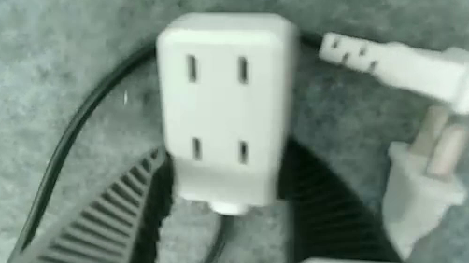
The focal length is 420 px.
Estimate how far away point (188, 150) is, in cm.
11.0
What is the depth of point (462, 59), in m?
0.103
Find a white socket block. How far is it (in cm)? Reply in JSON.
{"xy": [226, 63], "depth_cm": 9.8}
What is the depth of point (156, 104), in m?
0.125
